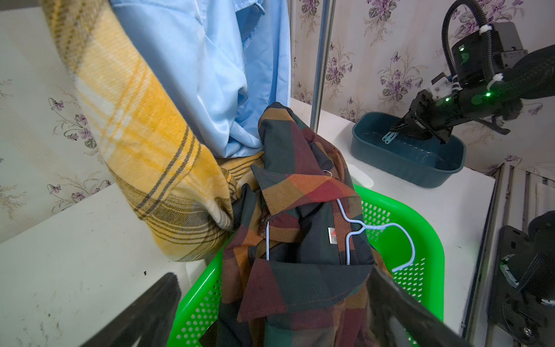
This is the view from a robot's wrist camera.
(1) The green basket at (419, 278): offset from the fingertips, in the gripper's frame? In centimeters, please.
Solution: The TCP reaches the green basket at (419, 278) after a tool-frame translation of 19.4 centimetres right, 15.0 centimetres down and 10.9 centimetres forward.
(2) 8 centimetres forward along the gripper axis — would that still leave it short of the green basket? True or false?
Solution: True
